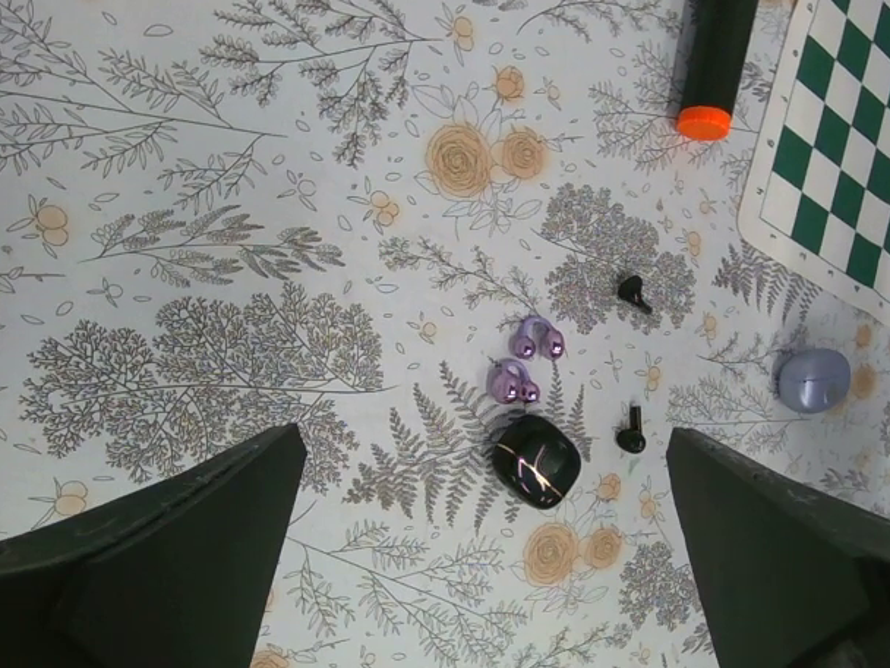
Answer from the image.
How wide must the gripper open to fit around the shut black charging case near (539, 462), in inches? 2.0
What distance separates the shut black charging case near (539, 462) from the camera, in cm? 35.0
